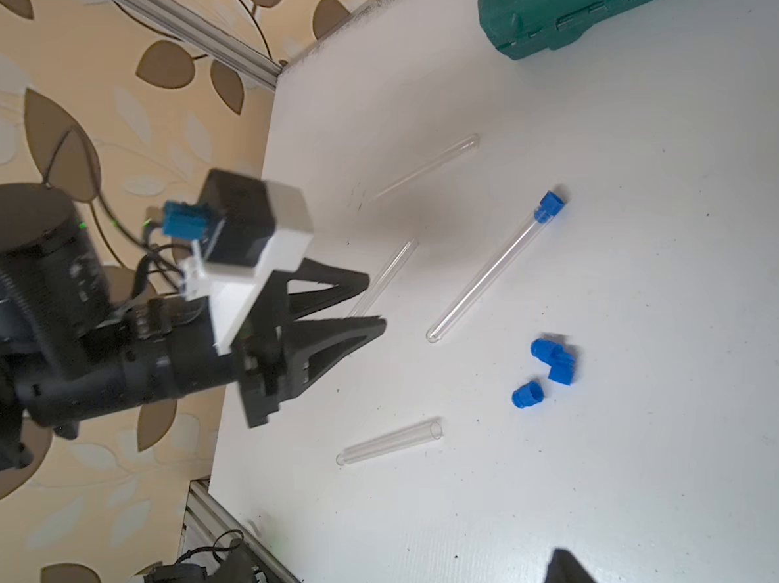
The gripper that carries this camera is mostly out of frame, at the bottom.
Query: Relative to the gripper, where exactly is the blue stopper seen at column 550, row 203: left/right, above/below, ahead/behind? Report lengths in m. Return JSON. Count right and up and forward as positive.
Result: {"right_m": 0.122, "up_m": 0.017, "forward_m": 0.281}
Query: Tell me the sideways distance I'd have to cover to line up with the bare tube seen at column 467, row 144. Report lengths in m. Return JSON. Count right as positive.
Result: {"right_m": 0.073}
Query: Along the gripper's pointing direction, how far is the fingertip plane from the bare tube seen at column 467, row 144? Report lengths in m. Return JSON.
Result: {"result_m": 0.392}
